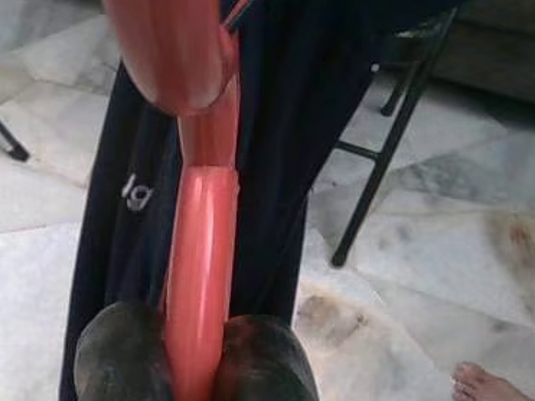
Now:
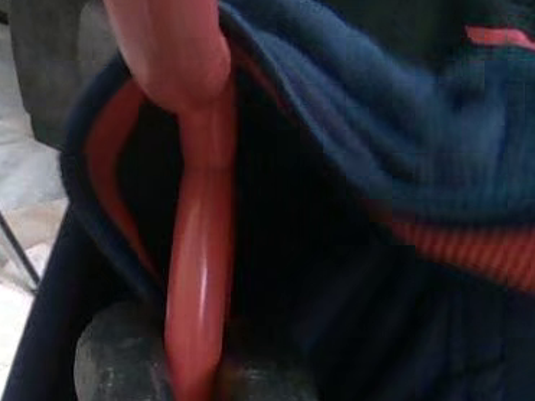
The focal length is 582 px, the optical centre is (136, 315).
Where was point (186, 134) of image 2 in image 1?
on the gripper
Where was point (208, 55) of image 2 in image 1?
on the gripper
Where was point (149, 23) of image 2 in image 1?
on the gripper
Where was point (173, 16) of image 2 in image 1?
on the gripper
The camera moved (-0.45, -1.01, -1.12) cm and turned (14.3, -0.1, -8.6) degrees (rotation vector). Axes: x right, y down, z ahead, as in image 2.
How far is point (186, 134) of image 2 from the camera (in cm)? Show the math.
Same point in image 1: it moves with the camera, so can't triangulate
Estimated depth ≈ 7.8 cm
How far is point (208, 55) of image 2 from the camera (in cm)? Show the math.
Same point in image 1: it moves with the camera, so can't triangulate
Estimated depth ≈ 6.8 cm
